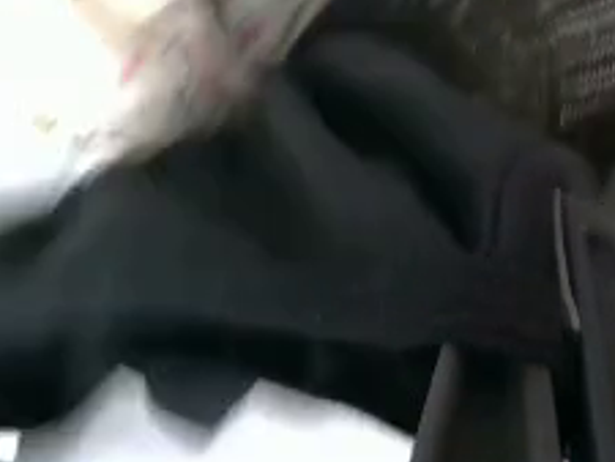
Operator: Estimate how far from the lens the surface at <176, 455> is.
Robot: 80.1 centimetres.
Operator: How far is the surface at <310, 446> from where the picture was taken?
Robot: 82.5 centimetres.
Operator: What's the range from the camera to the surface at <94, 12>?
Robot: 29.7 centimetres.
Operator: If you measured straight from the surface at <61, 66> to the surface at <310, 446> with a ruler, what would you get?
Robot: 58.5 centimetres.
Operator: Could you check if the surface at <64, 25> is closer to the camera than 20 centimetres?
Robot: Nope.
Operator: Quick one: depth of the surface at <61, 66>?
Robot: 30.2 centimetres.
